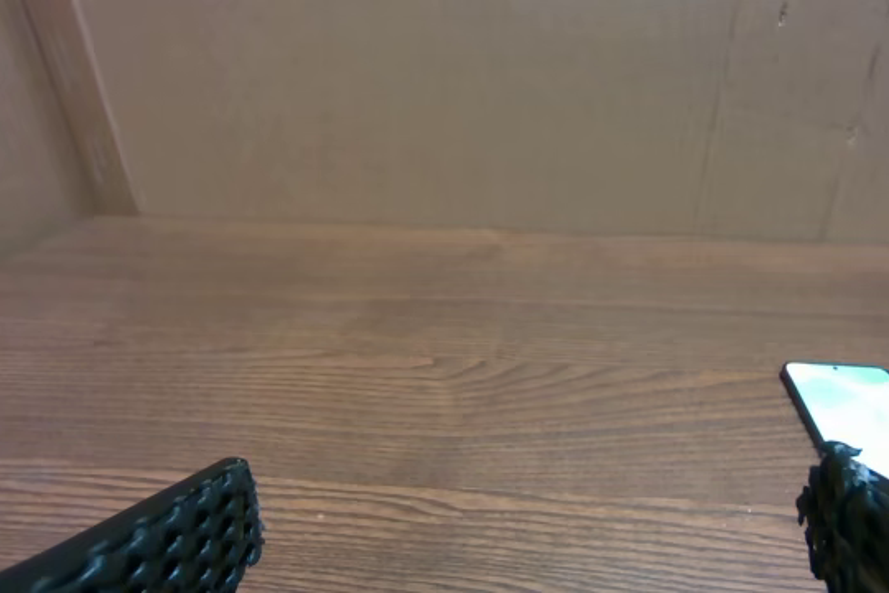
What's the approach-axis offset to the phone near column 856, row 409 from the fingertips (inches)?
Something like 8 inches.

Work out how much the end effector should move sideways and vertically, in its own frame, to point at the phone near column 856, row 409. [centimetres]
You'd move 22 centimetres right and 15 centimetres down.

